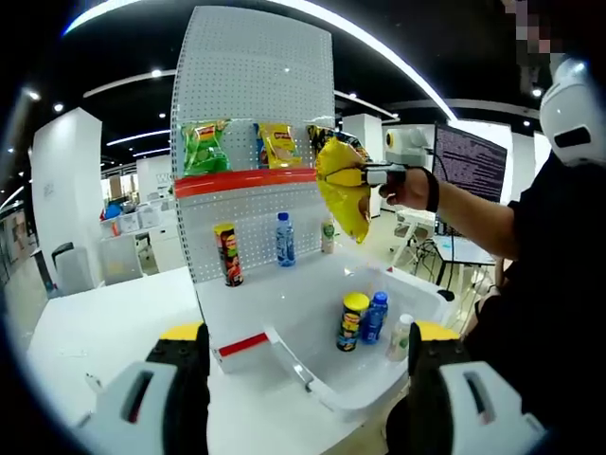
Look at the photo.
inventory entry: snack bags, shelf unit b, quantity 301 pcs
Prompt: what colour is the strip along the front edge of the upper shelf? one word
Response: red

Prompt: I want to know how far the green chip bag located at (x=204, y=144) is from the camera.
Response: about 37.9 centimetres

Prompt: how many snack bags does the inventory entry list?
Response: 301 pcs

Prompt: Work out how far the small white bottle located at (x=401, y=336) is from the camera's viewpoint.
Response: about 45.2 centimetres

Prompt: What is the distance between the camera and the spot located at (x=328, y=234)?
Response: about 86.8 centimetres

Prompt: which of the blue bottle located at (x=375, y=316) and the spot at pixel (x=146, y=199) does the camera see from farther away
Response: the spot at pixel (x=146, y=199)

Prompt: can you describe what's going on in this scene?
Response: a person in dark clothes is reaching in from the right, with a yellow bag held out in front of a white pegboard display. snack bags sit on the upper shelf, with a can and bottles below and more in a white tub. behind it all is a bright office with desks and a monitor.

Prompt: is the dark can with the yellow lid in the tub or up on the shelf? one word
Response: tub

